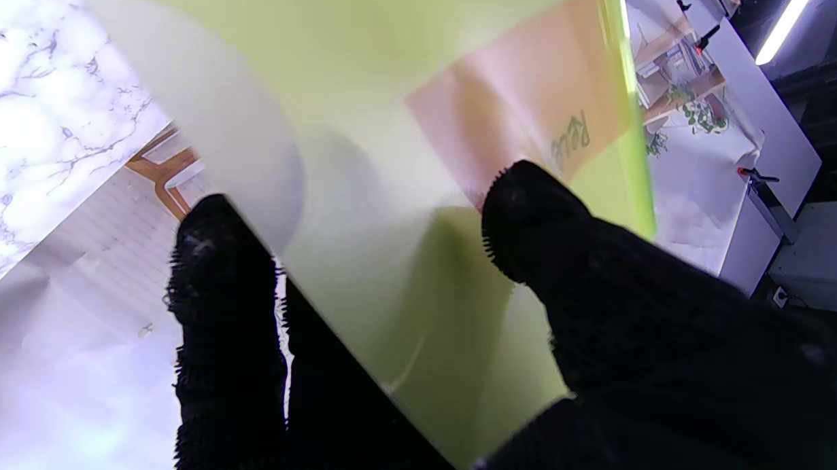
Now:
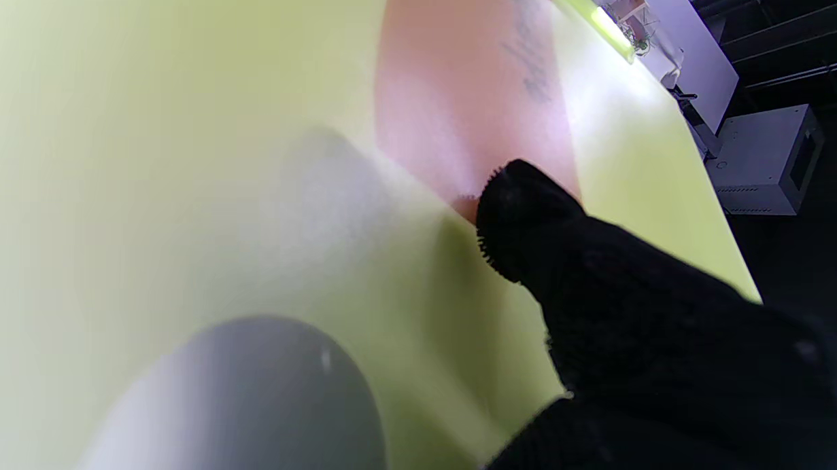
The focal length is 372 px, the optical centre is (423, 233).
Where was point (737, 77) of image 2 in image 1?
[820, 161]
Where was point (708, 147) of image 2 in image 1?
[784, 232]
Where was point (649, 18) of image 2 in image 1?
[729, 97]
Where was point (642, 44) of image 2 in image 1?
[720, 122]
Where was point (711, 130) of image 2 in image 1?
[788, 213]
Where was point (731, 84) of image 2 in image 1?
[813, 168]
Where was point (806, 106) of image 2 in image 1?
out of view
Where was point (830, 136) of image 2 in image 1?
out of view
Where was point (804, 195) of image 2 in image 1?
out of view
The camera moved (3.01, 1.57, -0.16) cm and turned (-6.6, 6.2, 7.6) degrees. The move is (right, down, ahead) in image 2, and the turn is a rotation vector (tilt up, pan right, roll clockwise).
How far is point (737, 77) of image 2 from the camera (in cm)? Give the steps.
Same point in image 1: (820, 161)
Lens distortion: too large to triangulate
Estimated depth: about 233.2 cm
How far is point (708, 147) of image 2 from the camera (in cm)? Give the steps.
Same point in image 1: (784, 232)
Lens distortion: small
With the camera's turn undone = (784, 232) rotated by (6.6, -6.2, -7.6) degrees = (712, 149)
Shift in x = 712 - 708 = 4 px, too small to triangulate
Estimated depth: about 229.0 cm
